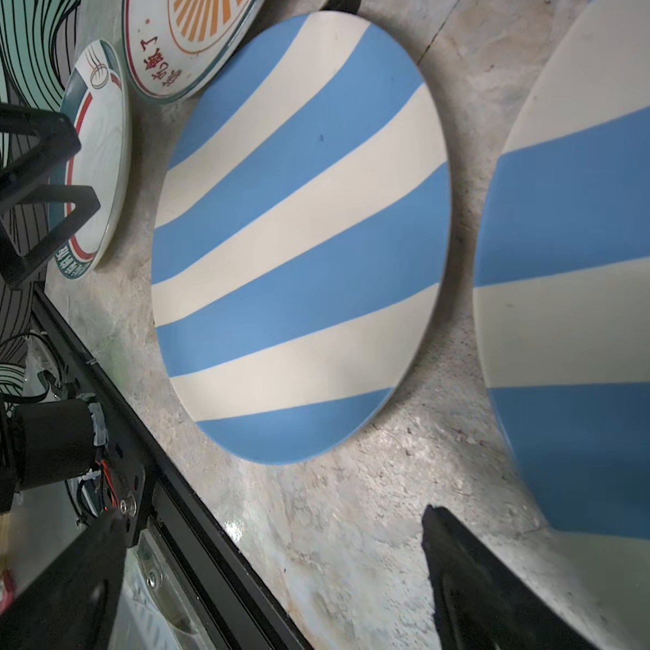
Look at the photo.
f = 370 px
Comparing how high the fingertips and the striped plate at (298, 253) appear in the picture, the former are lower.
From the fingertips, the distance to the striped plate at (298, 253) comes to 0.117 m.
